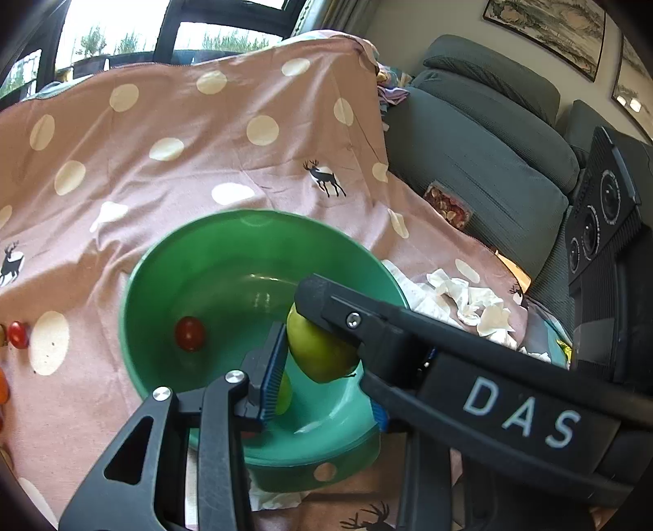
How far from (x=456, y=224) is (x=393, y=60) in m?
0.960

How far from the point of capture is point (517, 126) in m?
0.520

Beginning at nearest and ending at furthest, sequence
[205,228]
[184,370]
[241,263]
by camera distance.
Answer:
1. [184,370]
2. [205,228]
3. [241,263]

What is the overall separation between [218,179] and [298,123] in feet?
0.691

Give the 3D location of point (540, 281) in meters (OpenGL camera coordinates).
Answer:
(0.575, -0.037, -0.492)

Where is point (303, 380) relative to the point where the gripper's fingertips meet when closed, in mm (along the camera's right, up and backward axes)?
(-20, -59, -62)

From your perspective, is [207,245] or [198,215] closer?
[207,245]

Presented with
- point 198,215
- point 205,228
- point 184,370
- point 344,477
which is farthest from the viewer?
point 198,215

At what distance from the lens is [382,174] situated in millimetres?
556

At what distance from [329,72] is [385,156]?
9.81 inches

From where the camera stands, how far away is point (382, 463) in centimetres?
15.1

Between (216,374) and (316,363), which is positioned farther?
(216,374)

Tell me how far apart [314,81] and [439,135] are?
1.194ft

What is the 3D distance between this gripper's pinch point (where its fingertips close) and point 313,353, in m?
0.033

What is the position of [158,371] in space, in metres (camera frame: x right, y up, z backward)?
(-0.111, -0.068, -0.126)

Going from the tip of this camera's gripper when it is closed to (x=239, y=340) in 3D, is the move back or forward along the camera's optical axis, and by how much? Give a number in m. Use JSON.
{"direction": "forward", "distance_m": 0.071}

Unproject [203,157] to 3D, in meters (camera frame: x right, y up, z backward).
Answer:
(-0.222, 0.198, -0.380)

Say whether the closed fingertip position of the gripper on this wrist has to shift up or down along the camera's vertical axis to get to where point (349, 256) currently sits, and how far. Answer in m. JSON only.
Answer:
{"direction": "up", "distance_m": 0.045}

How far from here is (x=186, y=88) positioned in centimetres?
35.5

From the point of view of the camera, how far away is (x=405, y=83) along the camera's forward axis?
739 millimetres

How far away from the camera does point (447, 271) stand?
0.429 m

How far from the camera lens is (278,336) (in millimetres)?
104

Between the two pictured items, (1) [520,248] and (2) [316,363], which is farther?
(1) [520,248]

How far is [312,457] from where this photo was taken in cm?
9.1

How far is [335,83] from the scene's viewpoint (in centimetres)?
44.2

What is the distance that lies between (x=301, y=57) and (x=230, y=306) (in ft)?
1.857

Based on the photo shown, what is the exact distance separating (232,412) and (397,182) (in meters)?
0.599
